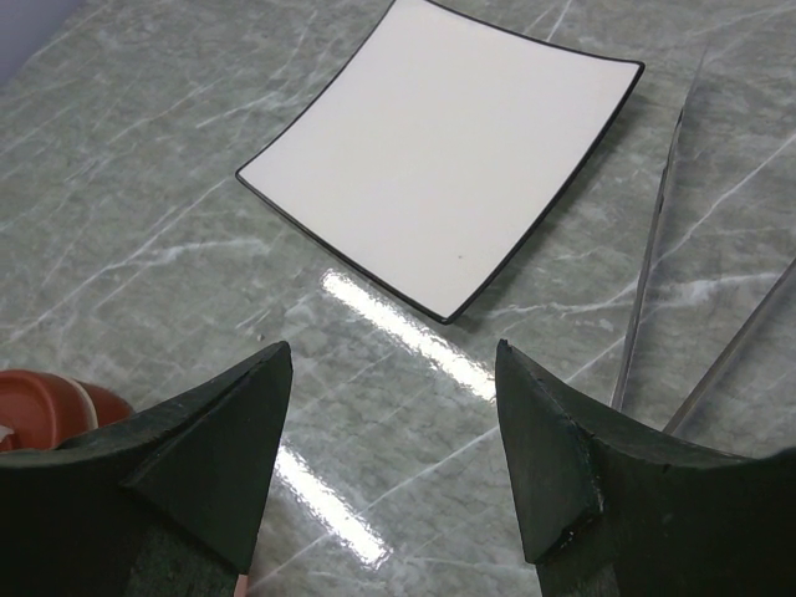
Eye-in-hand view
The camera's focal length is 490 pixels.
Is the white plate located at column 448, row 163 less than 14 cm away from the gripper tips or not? No.
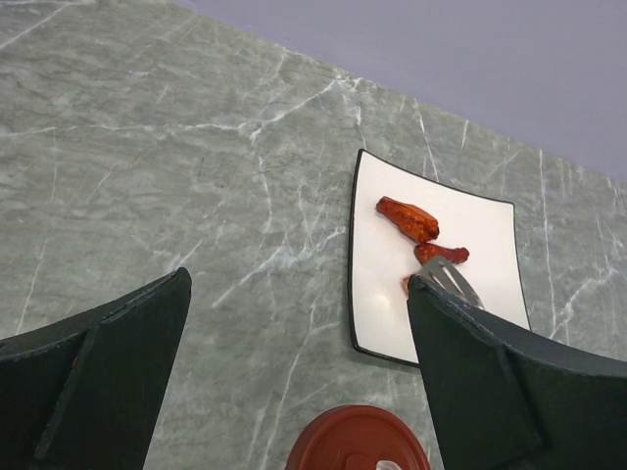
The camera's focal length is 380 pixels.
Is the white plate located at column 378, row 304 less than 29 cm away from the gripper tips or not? Yes.
